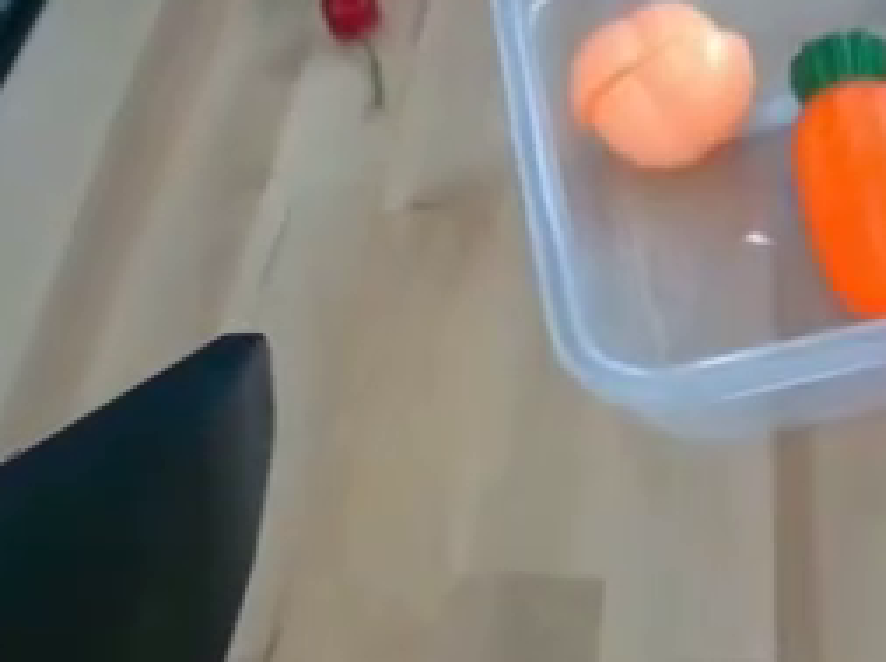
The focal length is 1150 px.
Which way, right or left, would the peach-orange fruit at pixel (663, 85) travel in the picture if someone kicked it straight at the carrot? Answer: Right
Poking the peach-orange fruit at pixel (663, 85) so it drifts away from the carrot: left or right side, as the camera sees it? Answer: Right
